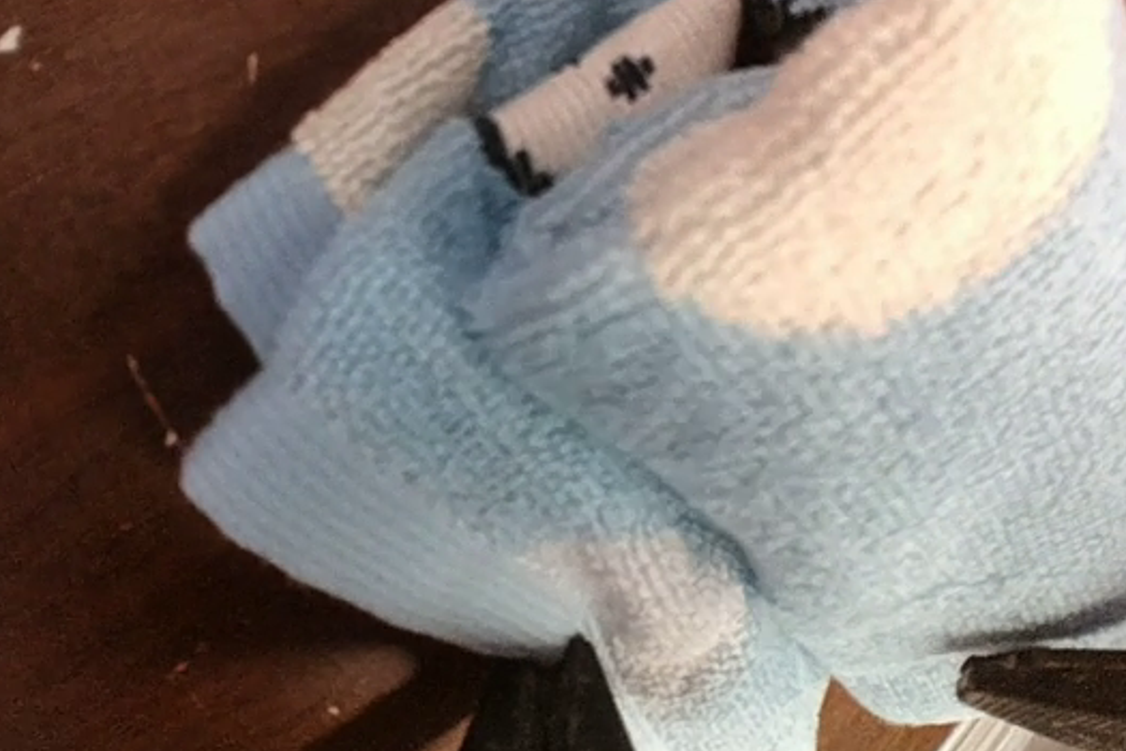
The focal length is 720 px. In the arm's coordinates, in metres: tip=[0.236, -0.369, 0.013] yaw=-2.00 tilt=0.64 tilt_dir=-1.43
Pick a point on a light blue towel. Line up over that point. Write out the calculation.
Light blue towel: at (771, 406)
Where the gripper would land: (525, 653)
Offset right in the image: about -0.003 m
Offset up in the image: about 0.047 m
Image right, in the arm's axes = (cos(yaw), sin(yaw)) = (cos(-2.00), sin(-2.00)) = (-0.416, -0.909)
Image up, in the arm's axes = (-sin(yaw), cos(yaw)) = (0.909, -0.416)
Move = offset right * image right + offset up * image up = -0.003 * (-0.416, -0.909) + 0.047 * (0.909, -0.416) = (0.044, -0.017) m
Target = tip + move = (0.236, -0.369) + (0.044, -0.017) = (0.280, -0.386) m
Distance to move = sqrt(0.044^2 + (-0.017)^2) = 0.047 m
Lined up before the move (within 0.02 m)? 0.047 >= 0.02, so no
